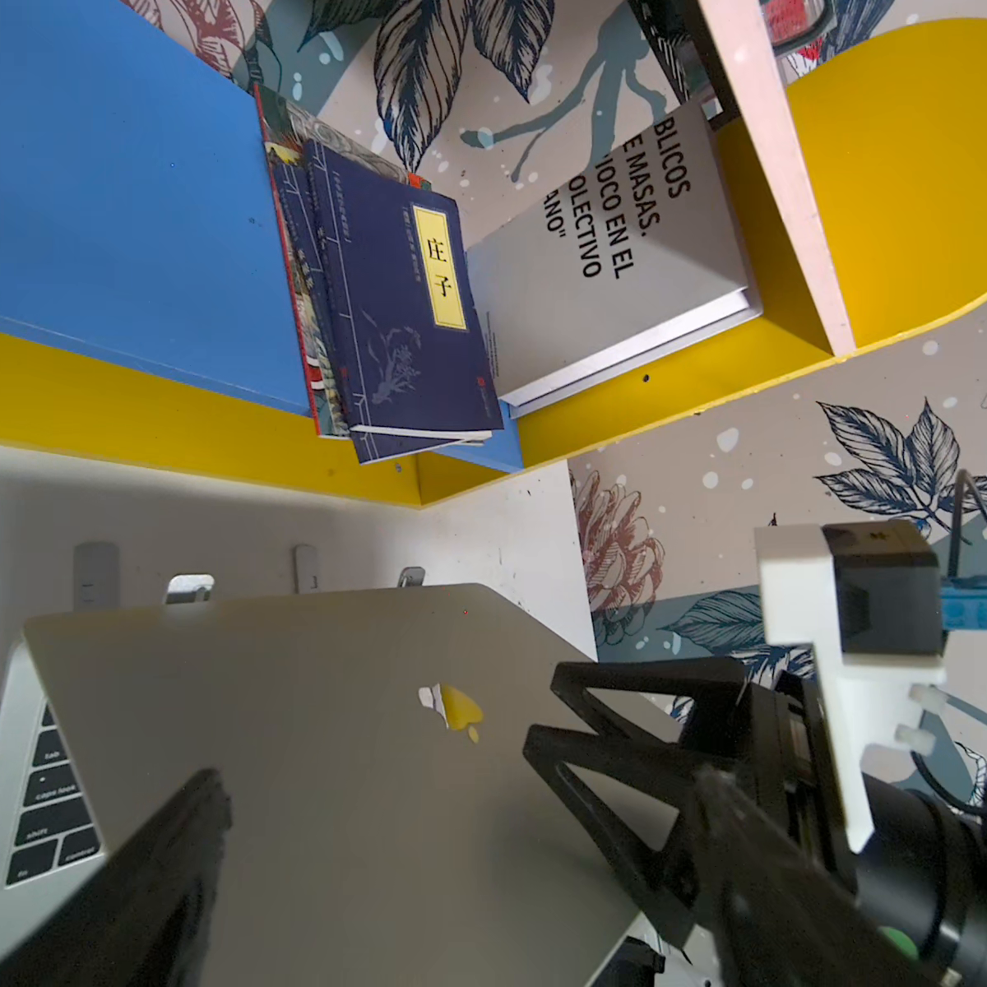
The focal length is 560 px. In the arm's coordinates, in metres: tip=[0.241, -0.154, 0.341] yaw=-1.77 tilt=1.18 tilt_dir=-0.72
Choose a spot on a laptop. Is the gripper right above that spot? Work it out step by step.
Laptop: at (411, 865)
Spot straight below the gripper: (24, 790)
Gap right in the image ≈ 0.073 m
Gap up in the image ≈ -0.021 m
Image right, in the arm's axes = (cos(yaw), sin(yaw)) = (cos(-1.77), sin(-1.77)) = (-0.198, -0.980)
Image up, in the arm's axes = (-sin(yaw), cos(yaw)) = (0.980, -0.198)
Move = gap right * image right + gap up * image up = 0.073 * (-0.198, -0.980) + (-0.021) * (0.980, -0.198) = (-0.035, -0.067) m
New position = tip + move = (0.241, -0.154) + (-0.035, -0.067) = (0.206, -0.221) m
Distance to move = sqrt((-0.035)^2 + (-0.067)^2) = 0.076 m
Lined up (within 0.02 m)? 0.076 >= 0.02, so no
